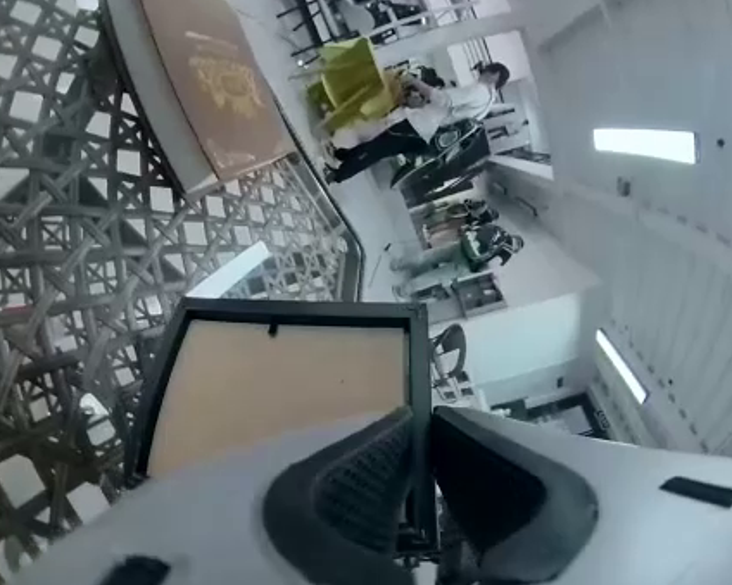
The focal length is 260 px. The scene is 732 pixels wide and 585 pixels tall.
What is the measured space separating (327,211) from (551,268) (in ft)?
13.733

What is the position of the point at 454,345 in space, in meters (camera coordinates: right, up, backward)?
(0.853, -0.533, -2.427)

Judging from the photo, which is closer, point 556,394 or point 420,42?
point 420,42

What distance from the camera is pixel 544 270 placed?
11.339 feet

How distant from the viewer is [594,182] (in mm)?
2344

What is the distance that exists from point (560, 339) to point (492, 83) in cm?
360.3

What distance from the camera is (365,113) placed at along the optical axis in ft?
5.966

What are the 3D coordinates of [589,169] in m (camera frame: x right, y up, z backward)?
(2.776, 1.577, -2.364)

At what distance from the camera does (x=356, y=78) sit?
5.701 ft

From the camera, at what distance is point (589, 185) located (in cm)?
247.4

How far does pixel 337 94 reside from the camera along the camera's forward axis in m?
1.832

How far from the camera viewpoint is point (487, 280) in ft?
12.528

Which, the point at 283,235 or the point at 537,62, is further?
the point at 537,62

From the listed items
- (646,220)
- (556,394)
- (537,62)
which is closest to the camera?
(646,220)

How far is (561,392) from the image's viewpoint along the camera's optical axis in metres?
3.877

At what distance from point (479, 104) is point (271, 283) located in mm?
1997

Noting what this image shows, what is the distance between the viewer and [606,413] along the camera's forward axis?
112.58 inches

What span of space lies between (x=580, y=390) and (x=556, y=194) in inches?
145.85

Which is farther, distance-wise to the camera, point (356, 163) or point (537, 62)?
point (537, 62)

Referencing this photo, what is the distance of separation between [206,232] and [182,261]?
0.041 metres

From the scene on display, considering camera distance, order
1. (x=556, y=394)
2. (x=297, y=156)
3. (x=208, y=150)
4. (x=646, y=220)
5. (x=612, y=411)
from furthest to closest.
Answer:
(x=556, y=394)
(x=612, y=411)
(x=646, y=220)
(x=297, y=156)
(x=208, y=150)

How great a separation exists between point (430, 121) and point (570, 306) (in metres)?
3.142

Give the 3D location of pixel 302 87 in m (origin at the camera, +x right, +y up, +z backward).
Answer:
(-0.619, 1.763, -1.937)
